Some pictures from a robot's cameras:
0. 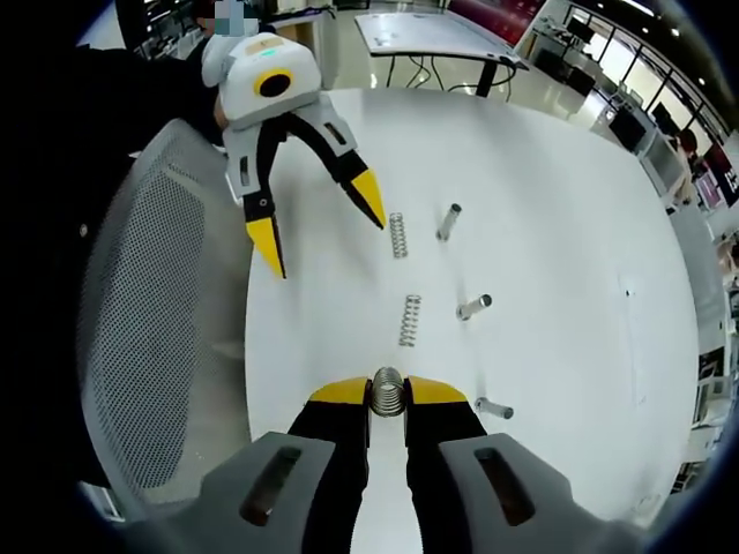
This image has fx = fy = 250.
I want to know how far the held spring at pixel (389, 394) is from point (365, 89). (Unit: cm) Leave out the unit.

54.2

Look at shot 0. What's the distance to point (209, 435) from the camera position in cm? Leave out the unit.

16.8

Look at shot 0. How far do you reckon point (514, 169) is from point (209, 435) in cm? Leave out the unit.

56.0

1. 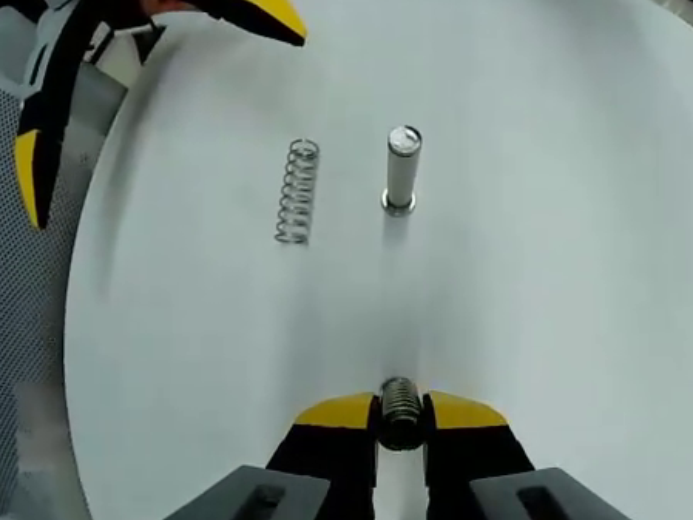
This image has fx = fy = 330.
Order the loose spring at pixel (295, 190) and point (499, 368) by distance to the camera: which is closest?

point (499, 368)

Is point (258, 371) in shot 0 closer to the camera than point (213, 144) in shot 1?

No.

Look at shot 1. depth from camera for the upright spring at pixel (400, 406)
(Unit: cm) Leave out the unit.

10.8

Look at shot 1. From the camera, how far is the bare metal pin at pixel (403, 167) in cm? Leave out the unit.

11.2

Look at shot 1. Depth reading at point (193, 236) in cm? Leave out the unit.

16.5

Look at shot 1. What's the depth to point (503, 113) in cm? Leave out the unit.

16.3

